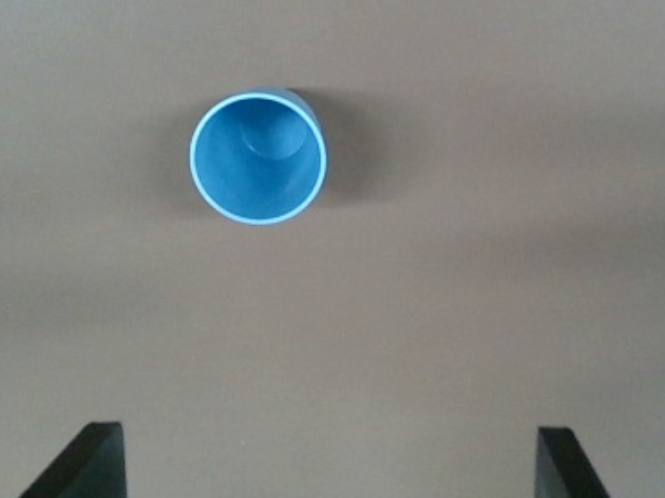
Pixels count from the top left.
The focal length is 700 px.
Are the camera and the surface at (560, 243) separated by more than 220 millimetres? Reply YES or NO.
YES

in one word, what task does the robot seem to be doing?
grasping

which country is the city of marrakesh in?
marrakesh is in morocco.

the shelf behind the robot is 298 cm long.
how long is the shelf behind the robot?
the shelf behind the robot is 298 cm long.

What's the depth to the surface at (441, 395)? Roughly is fine. Write numbers in words.
Five hundred eighty millimetres

is the surface at (198, 47) closer than 1000 millimetres to the camera
Reply YES or NO.
YES

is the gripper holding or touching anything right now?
no, nothing at all

What's the distance from my viewpoint to the brighter blue cup at (256, 160)? Roughly is fine. Write numbers in words.
Five hundred four millimetres

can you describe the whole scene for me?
a blue cup with a lighter rim sits on a plain greyish-beige surface, seen from above with its open top facing the camera. it casts soft shadows on the surface around it. two dark gripper fingers poke in at the bottom left and bottom right corners.

